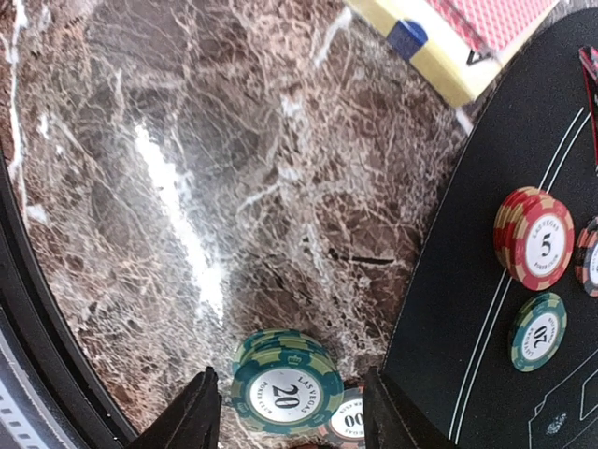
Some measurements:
Could you figure out which of the spot at (x=541, y=215) and the spot at (x=471, y=415) is farther away?
Answer:
I think the spot at (x=471, y=415).
I'd like the distance from the camera to the spot at (x=324, y=235).
Answer:
Estimated at 0.121 meters.
Estimate the camera's range to the spot at (x=100, y=192).
Answer:
Around 0.118 meters.
